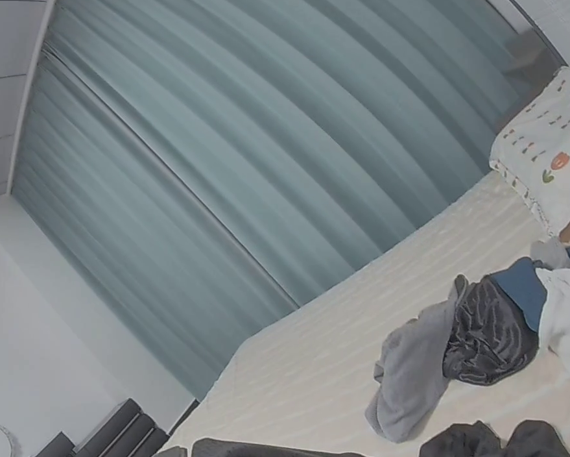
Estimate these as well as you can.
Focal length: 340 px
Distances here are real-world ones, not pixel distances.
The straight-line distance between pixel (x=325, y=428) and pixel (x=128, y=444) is 8 feet.
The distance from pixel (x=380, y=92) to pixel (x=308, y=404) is 4 feet.
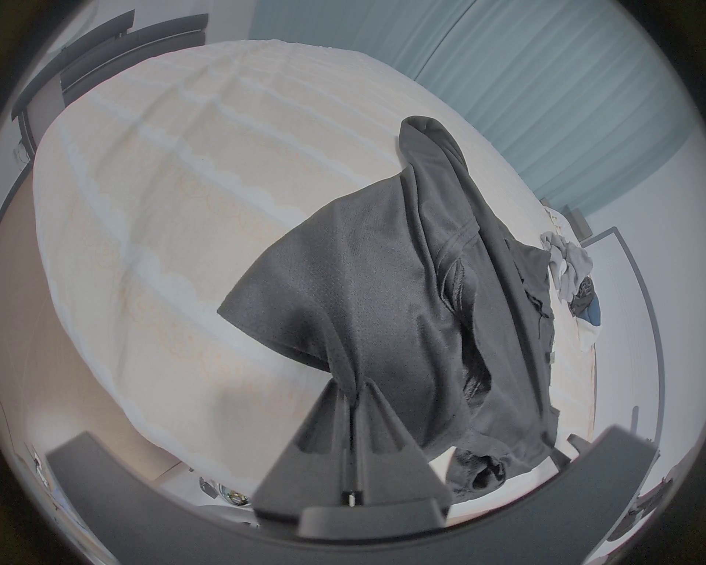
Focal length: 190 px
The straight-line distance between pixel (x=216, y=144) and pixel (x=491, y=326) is 1 foot.
